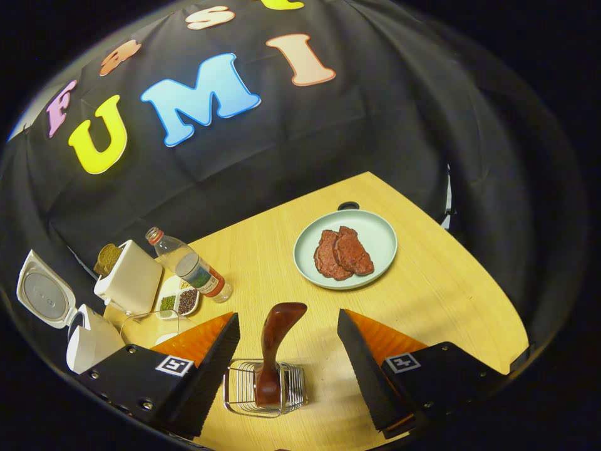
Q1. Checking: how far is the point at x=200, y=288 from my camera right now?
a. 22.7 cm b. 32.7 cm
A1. b. 32.7 cm

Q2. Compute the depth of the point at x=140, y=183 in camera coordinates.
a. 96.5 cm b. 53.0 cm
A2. b. 53.0 cm

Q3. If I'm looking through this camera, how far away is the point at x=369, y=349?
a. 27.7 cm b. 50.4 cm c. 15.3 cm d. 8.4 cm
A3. d. 8.4 cm

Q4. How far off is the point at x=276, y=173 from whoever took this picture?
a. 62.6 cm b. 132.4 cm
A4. a. 62.6 cm

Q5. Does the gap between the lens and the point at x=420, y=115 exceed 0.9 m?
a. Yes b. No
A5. b. No

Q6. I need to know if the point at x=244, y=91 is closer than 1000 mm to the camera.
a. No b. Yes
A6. b. Yes

